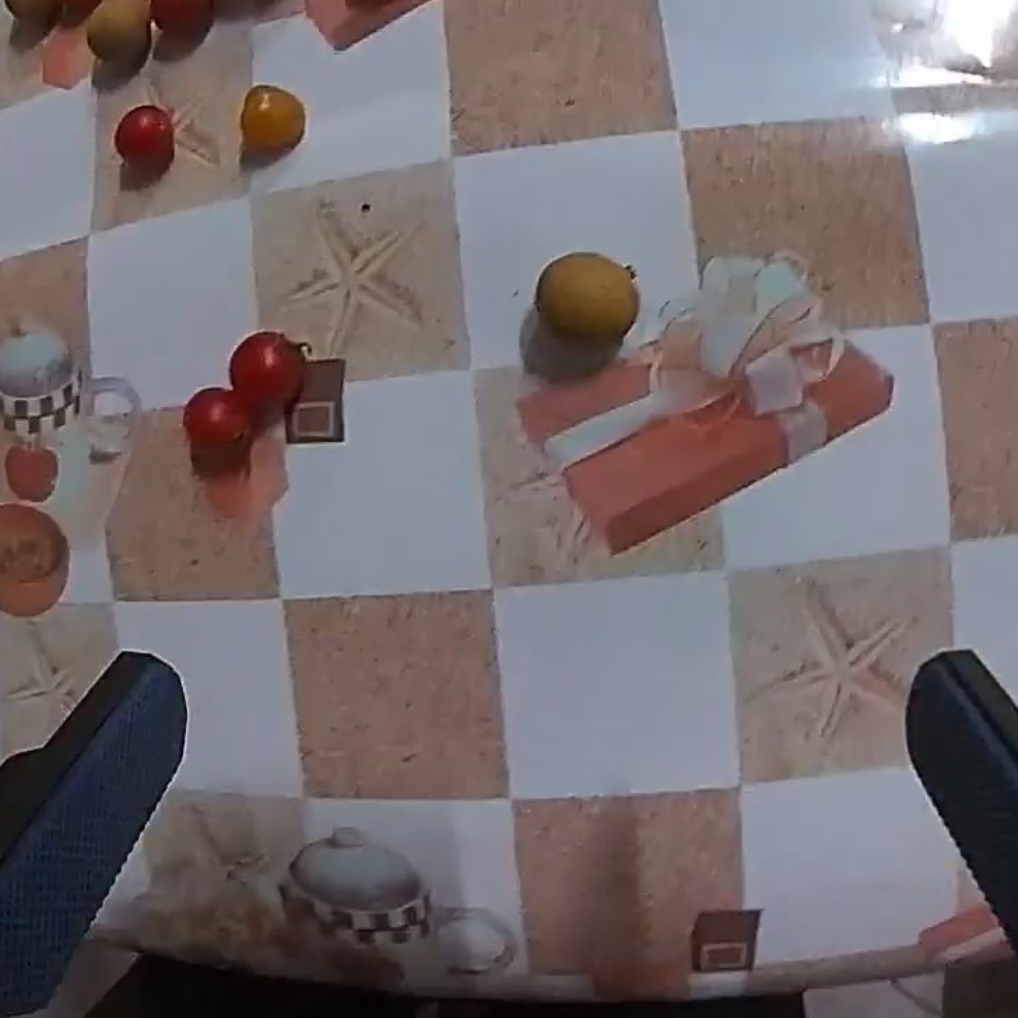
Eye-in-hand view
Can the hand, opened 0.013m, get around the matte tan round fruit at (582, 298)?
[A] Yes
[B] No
[B]
